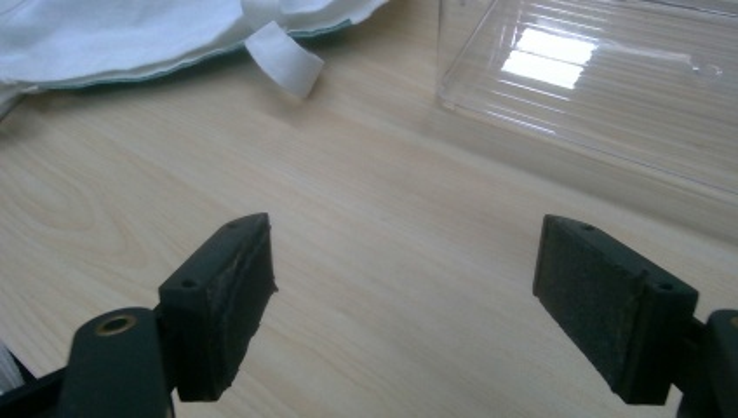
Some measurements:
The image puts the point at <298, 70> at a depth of 22.4 cm.
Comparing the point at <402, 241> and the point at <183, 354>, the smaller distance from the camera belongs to the point at <183, 354>.
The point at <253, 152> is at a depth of 21.9 cm.
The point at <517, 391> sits 14.4 cm from the camera.
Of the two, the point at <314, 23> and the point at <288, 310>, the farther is the point at <314, 23>.
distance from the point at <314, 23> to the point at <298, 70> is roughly 3.9 cm
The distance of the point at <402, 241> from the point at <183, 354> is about 12.5 cm.
